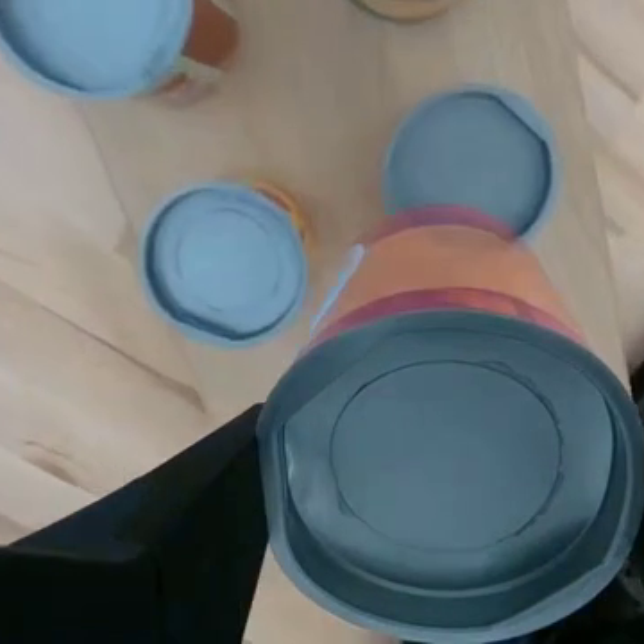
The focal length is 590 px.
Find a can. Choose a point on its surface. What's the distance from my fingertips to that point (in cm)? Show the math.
Where the fingertips would meet: at (447, 426), depth ≈ 10.9 cm
Can: at (115, 47), depth ≈ 18.3 cm
Ahead = object depth - fingertip depth = 18.3 - 10.9 = 7.4 cm
Right of the fingertips ≈ -9.8 cm
Down from the fingertips ≈ -10.7 cm
Total distance = √(ahead² + right² + down²) = √(7.4² + (-9.8)² + (-10.7)²) = 16.3 cm
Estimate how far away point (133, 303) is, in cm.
30.7
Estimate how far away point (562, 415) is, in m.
0.090
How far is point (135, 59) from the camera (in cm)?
18.2
